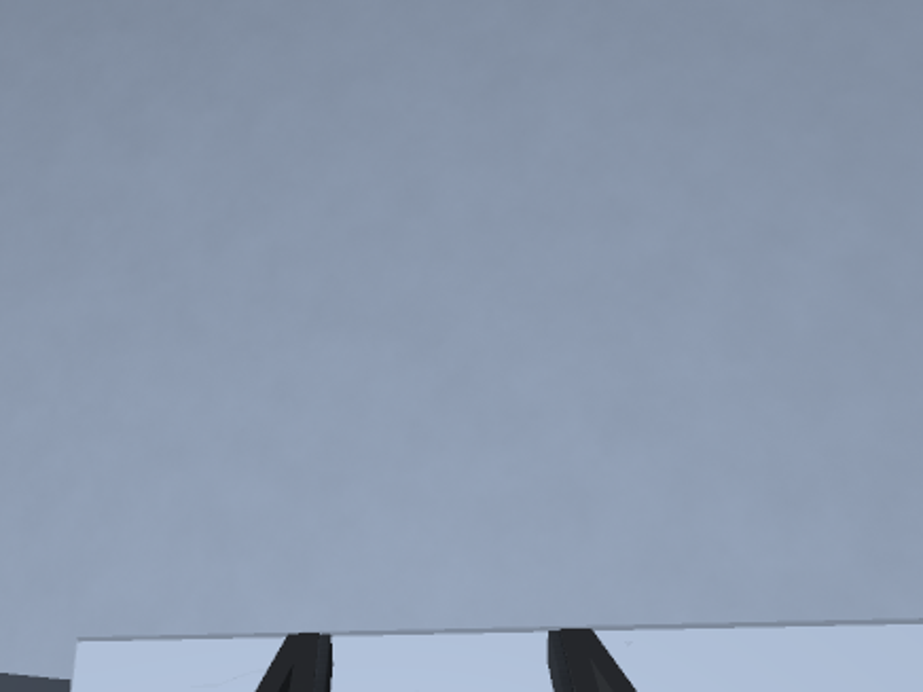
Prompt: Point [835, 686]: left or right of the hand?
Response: right

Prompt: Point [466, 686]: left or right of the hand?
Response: right

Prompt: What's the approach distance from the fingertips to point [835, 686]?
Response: approx. 17.7 cm

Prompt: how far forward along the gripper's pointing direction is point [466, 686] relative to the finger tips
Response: approx. 19.9 cm

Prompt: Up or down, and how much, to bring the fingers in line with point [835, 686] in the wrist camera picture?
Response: down 15.4 cm

